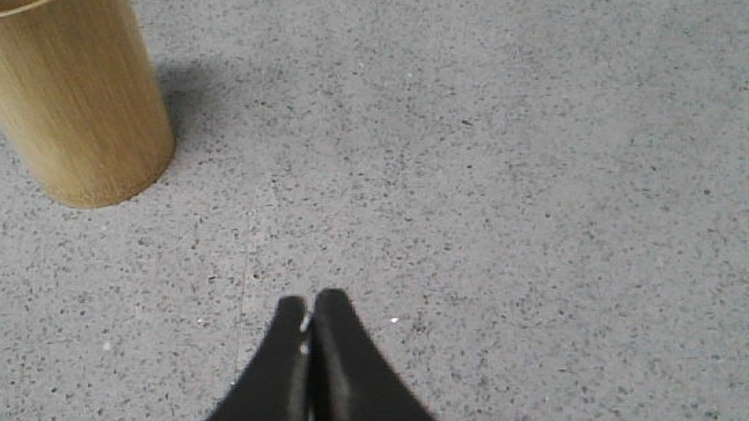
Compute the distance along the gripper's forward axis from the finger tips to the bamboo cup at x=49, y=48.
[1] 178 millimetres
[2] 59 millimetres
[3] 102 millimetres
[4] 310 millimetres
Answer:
1
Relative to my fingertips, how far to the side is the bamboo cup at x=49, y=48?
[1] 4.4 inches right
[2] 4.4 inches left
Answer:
2
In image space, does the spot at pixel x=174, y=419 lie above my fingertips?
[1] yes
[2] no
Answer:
2
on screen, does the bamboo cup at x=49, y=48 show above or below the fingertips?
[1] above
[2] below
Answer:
1
